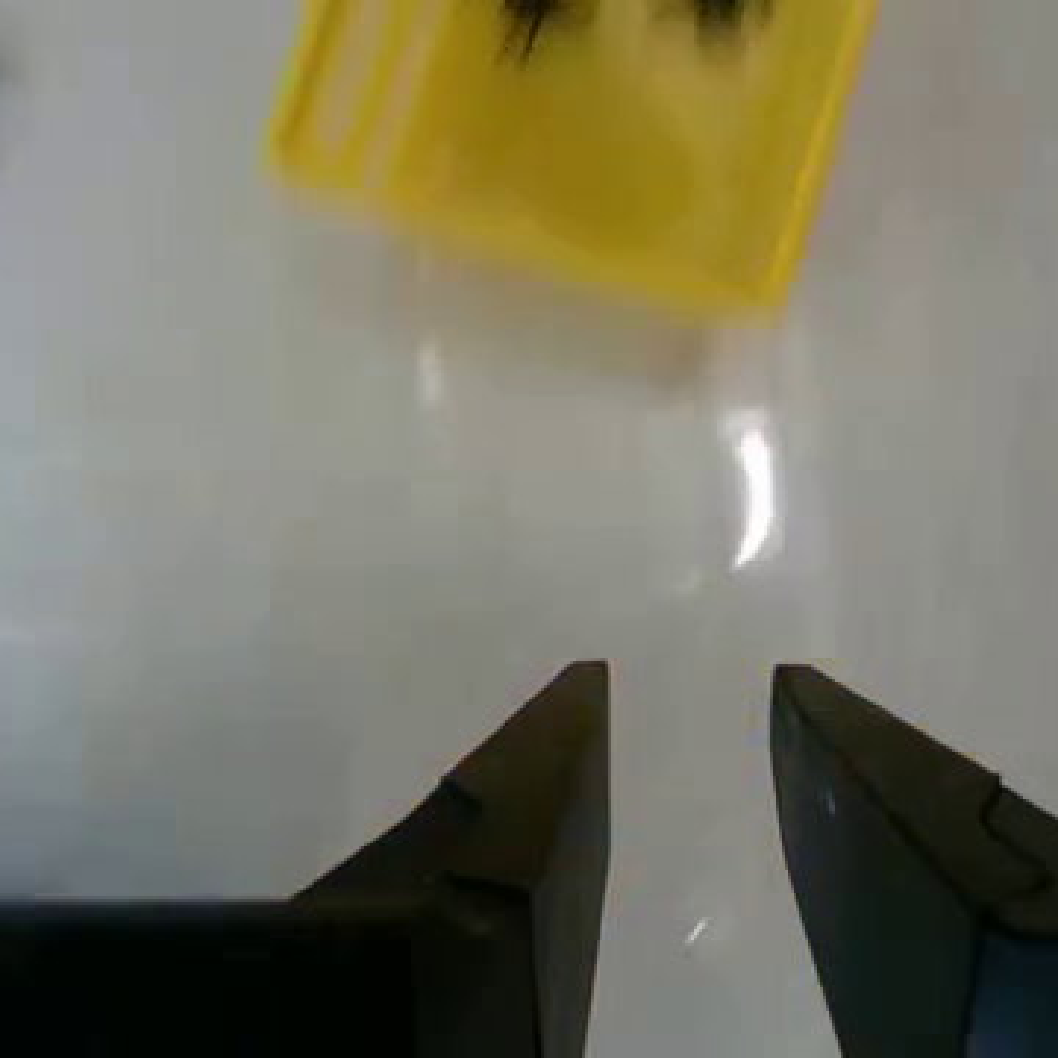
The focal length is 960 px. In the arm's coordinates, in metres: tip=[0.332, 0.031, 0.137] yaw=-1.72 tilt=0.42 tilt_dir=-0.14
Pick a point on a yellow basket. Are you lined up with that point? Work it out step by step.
Yellow basket: pixel (609, 148)
Spot straight below the gripper: (652, 651)
Offset right in the picture ≈ -0.011 m
Offset up in the picture ≈ 0.132 m
Picture right, in the arm's axes = (cos(yaw), sin(yaw)) = (cos(-1.72), sin(-1.72)) = (-0.149, -0.989)
Picture up, in the arm's axes = (-sin(yaw), cos(yaw)) = (0.989, -0.149)
Move = offset right · picture right + offset up · picture up = -0.011 · (-0.149, -0.989) + 0.132 · (0.989, -0.149) = (0.132, -0.009) m
Goal = tip + move = (0.332, 0.031) + (0.132, -0.009) = (0.464, 0.022) m
Length of the move = √(0.132² + (-0.009)²) = 0.132 m
Lined up (within 0.02 m)? 0.132 ≥ 0.02, so no
